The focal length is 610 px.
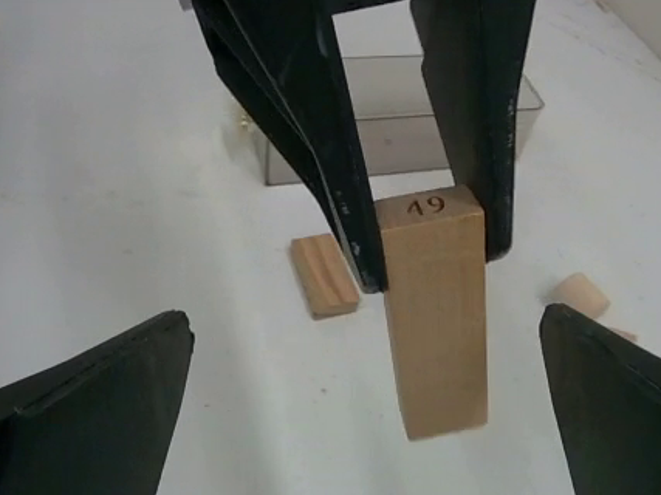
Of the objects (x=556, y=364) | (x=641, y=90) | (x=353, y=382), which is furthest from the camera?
(x=641, y=90)

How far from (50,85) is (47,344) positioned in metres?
0.250

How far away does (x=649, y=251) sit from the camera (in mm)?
468

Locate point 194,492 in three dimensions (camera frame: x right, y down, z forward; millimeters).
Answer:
(-71, 129, 328)

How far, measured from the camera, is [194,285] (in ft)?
1.345

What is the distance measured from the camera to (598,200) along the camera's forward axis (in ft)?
1.638

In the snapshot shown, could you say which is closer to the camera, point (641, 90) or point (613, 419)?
point (613, 419)

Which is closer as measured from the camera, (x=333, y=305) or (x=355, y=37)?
(x=333, y=305)

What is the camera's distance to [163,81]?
54.1 centimetres

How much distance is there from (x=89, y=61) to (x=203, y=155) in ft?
0.508

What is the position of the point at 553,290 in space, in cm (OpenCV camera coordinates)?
(16.2, 3.1, 43.4)

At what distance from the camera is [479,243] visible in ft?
0.477

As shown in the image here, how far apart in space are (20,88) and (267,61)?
472mm

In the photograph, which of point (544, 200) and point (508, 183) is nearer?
point (508, 183)

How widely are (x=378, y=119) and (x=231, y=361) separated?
201mm

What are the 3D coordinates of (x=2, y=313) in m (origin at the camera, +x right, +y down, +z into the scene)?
(-0.197, 0.040, 0.385)

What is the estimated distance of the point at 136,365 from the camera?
0.400ft

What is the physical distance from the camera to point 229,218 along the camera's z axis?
449mm

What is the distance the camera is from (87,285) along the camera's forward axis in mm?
403

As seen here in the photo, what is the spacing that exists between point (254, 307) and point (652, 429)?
33.4cm

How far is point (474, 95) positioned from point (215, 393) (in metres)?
0.278

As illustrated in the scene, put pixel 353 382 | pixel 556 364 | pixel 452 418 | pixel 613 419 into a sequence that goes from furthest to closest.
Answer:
pixel 353 382 → pixel 452 418 → pixel 556 364 → pixel 613 419

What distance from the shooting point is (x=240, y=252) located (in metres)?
0.430
